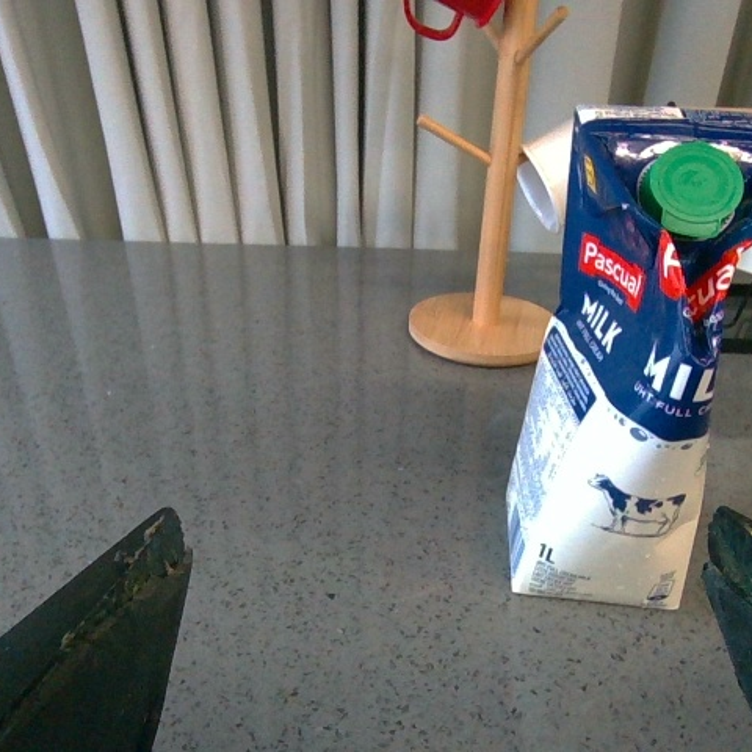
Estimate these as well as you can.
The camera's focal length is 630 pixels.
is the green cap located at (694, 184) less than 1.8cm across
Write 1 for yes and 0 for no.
0
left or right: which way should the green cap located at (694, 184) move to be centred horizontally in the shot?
left
